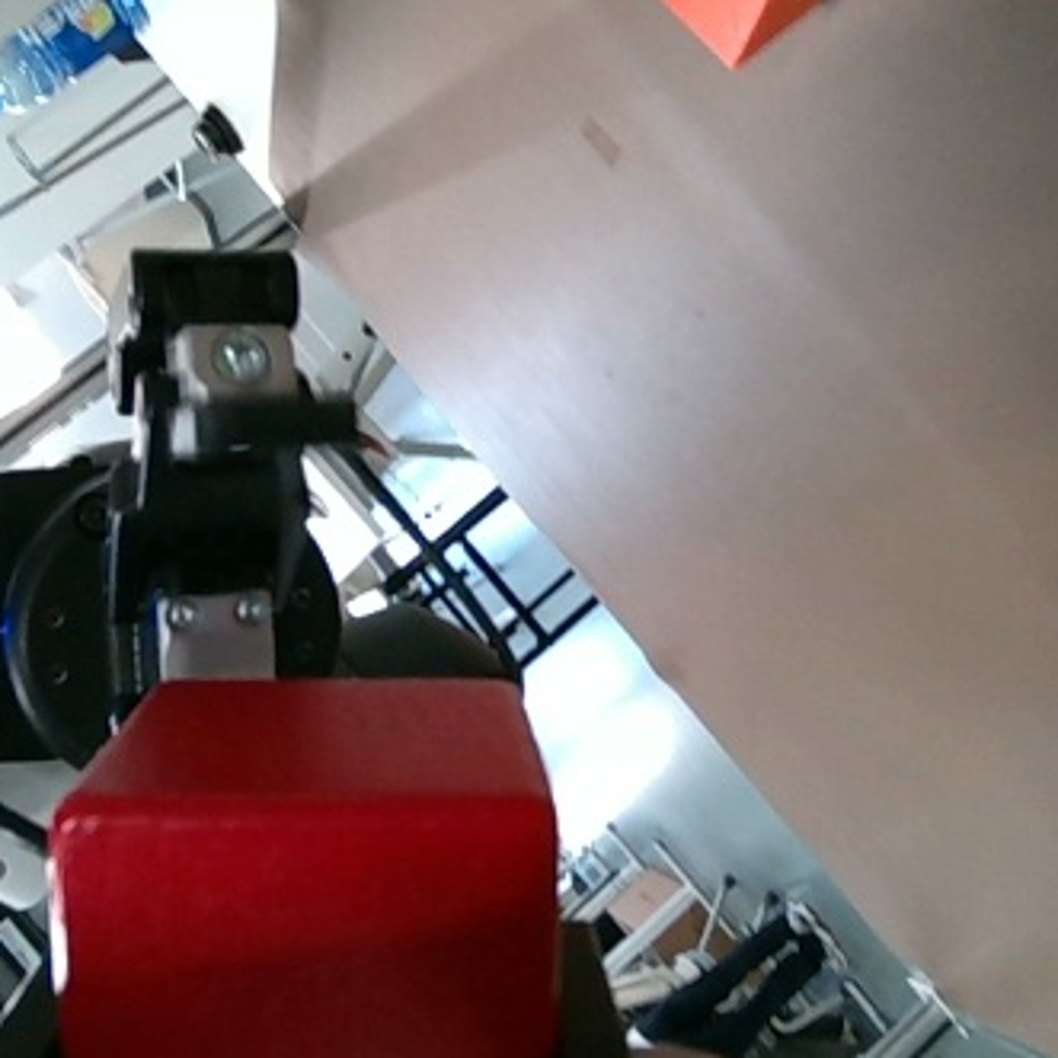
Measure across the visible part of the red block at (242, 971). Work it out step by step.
Actual size ≈ 5.0 cm
Opposite edges: (59, 971), (554, 971)
Size in the image = 554 − 59 = 495 px
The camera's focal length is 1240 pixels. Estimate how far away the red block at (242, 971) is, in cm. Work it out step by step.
Distance = focal length × actual size / size in the image = 1240 × 5.0 / 495 = 12.5 cm
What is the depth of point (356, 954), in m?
0.123
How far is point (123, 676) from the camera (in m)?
0.230
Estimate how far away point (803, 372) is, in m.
0.716
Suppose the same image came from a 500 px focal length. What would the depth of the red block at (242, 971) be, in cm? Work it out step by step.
Distance = focal length × actual size / size in the image = 500 × 5.0 / 495 = 5.1 cm
